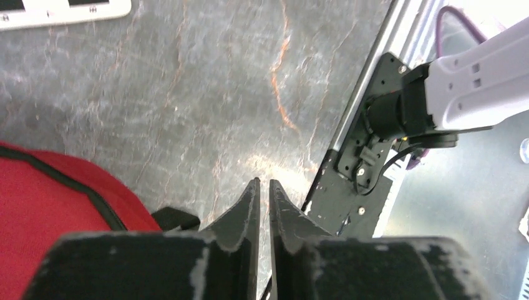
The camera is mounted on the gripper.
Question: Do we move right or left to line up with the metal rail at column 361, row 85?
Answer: right

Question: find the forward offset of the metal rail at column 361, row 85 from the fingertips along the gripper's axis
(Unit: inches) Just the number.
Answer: 9.4

